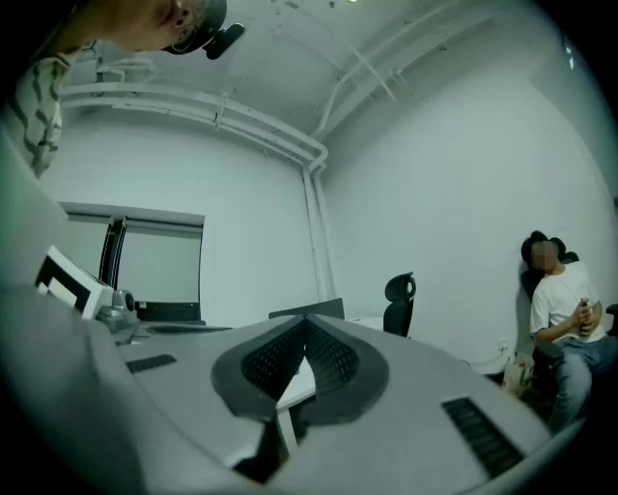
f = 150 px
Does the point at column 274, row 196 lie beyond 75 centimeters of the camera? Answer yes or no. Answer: Yes
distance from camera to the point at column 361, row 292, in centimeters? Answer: It's roughly 145.0 centimeters from the lens.
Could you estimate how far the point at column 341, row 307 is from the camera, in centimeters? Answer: Roughly 142.0 centimeters.
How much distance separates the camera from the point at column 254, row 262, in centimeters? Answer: Estimated at 120.5 centimeters.
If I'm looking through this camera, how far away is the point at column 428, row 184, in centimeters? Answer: 105.1 centimeters or so.
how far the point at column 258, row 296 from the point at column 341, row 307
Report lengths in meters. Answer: I get 0.837 meters.
